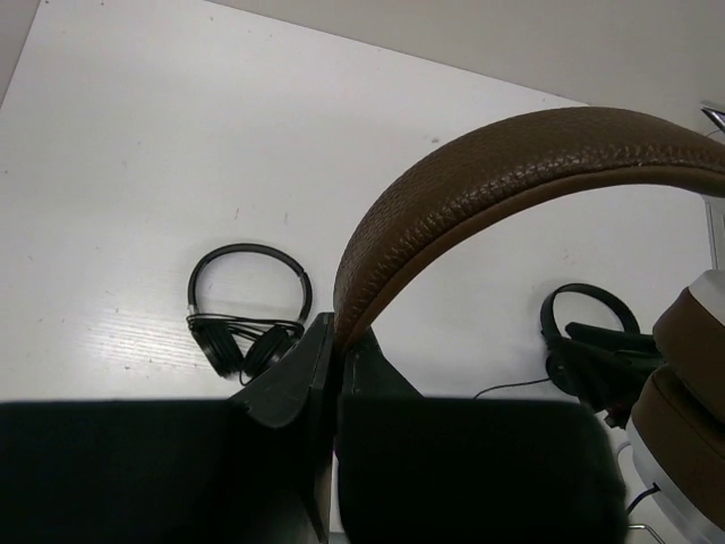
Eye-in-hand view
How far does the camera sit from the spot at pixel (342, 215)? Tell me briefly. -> The spot at pixel (342, 215) sits 61.8 cm from the camera.
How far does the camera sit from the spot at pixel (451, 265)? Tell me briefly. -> The spot at pixel (451, 265) sits 64.0 cm from the camera.
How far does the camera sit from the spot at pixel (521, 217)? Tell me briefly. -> The spot at pixel (521, 217) sits 68.9 cm from the camera.
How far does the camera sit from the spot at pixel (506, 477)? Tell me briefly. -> The spot at pixel (506, 477) sits 3.1 cm from the camera.
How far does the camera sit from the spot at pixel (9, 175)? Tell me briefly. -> The spot at pixel (9, 175) sits 52.9 cm from the camera.
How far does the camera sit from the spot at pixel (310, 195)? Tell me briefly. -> The spot at pixel (310, 195) sits 61.4 cm from the camera.
